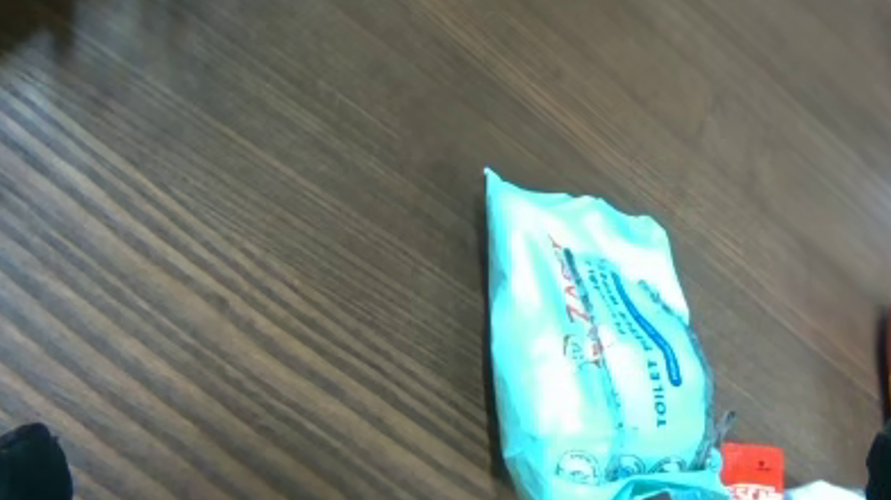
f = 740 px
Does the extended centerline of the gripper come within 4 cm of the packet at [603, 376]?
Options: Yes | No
No
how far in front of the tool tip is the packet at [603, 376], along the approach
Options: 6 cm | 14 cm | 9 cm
9 cm
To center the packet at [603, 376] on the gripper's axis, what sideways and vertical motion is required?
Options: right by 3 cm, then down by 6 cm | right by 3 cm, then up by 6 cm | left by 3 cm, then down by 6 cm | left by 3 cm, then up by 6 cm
right by 3 cm, then down by 6 cm
